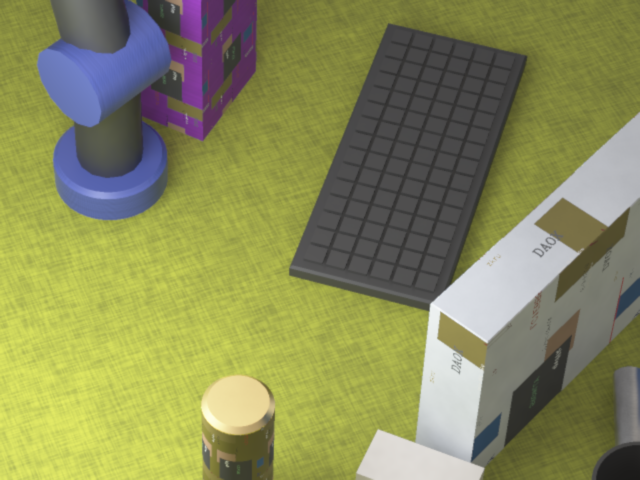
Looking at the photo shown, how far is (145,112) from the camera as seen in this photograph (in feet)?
6.47

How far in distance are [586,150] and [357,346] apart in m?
0.30

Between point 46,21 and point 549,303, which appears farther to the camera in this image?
point 46,21

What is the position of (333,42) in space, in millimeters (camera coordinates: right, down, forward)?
(12, -179, 2046)

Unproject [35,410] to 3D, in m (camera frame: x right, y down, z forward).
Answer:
(-0.224, 0.134, 1.776)

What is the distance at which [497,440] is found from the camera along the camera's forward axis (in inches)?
68.64

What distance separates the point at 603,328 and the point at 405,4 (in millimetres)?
427

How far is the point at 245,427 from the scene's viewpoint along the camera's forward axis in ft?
5.28

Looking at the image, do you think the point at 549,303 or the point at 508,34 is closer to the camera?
the point at 549,303

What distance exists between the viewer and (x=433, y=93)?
78.18 inches

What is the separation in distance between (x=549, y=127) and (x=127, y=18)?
41.1cm

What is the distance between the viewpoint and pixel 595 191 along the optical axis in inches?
66.90

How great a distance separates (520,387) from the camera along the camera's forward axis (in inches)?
67.62

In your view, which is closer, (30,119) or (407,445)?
(407,445)

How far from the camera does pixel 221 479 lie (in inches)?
65.30

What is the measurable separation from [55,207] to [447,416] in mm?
414

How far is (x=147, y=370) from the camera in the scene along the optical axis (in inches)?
71.04

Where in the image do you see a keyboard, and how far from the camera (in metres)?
(410,168), 1.929 metres
